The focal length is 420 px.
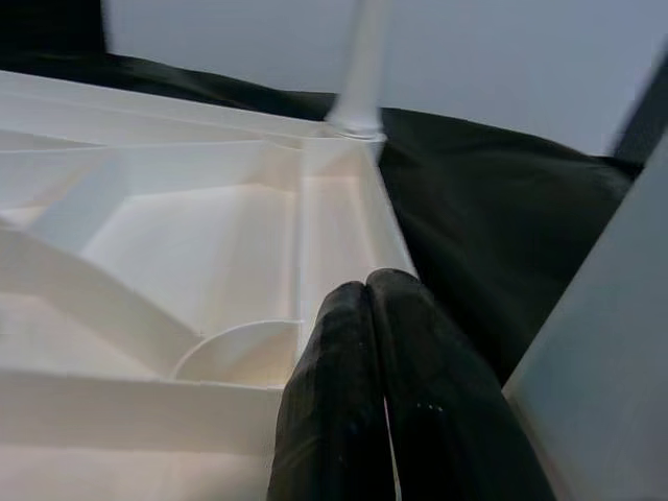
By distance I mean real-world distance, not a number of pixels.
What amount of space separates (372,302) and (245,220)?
0.621ft

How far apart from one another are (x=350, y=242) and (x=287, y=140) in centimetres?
10.0

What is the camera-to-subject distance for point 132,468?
0.124 metres

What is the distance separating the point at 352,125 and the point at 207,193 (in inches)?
5.08

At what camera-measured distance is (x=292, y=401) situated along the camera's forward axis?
0.206 feet

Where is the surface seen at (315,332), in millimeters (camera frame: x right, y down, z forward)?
(-3, 16, 77)

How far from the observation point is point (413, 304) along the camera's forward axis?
2.94 inches

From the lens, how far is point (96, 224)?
0.706 feet

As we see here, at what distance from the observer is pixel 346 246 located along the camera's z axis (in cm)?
24.4

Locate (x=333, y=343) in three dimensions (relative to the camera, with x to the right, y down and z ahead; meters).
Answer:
(0.000, 0.016, 0.068)

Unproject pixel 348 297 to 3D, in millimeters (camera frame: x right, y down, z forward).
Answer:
(3, 10, 83)

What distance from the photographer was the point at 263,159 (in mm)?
294

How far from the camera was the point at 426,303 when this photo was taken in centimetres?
7.7

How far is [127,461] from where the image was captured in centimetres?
12.5

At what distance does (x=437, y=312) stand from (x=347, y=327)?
0.017 meters

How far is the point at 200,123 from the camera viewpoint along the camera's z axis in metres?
0.296

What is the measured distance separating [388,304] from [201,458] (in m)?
0.090

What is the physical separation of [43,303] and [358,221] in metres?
0.172
